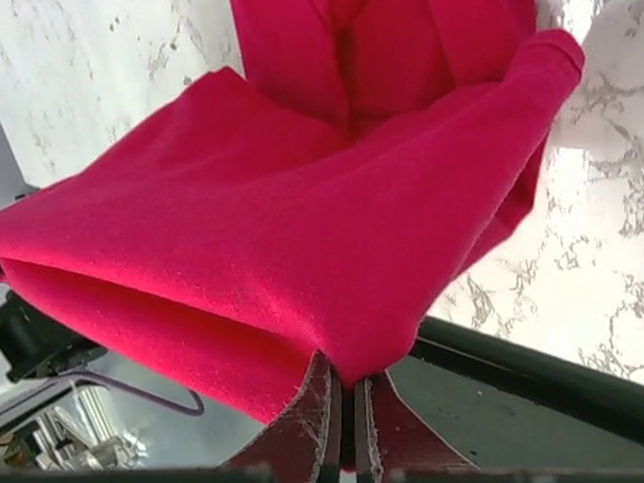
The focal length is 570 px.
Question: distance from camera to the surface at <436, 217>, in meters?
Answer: It's about 0.16 meters away.

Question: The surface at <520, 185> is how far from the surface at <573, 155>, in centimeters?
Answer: I get 3 centimeters.

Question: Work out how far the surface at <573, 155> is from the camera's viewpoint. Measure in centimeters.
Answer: The camera is 25 centimeters from the surface at <573, 155>.

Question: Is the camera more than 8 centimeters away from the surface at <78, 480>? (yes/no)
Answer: No

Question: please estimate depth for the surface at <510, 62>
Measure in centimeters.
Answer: Its depth is about 24 centimeters.

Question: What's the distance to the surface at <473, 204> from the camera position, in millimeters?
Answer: Roughly 169 millimeters from the viewpoint.

